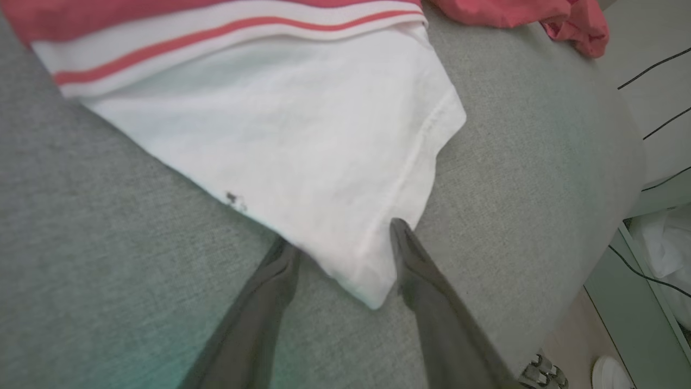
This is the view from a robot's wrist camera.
Can you tell how far point (462, 58) is from the camera? In mm, please. Reply in plain English.

Around 184mm.

Depth to point (508, 156), please. In mm, please. Reply in plain English.

Approximately 175mm.

how far past point (83, 110) is point (511, 55), depth-wise
In mm, please. Reply in plain English.

About 147mm further away.

depth of point (545, 237) relative to point (66, 322), how much more
In mm, please. Reply in plain English.

by 113mm

How far into the scene is point (477, 129), counting from the camera? In mm, please. Reply in plain English.

168mm.

What's the as-the-crow-flies distance from point (508, 156) to point (462, 58)? In mm, please. Reply in plain English.

74mm

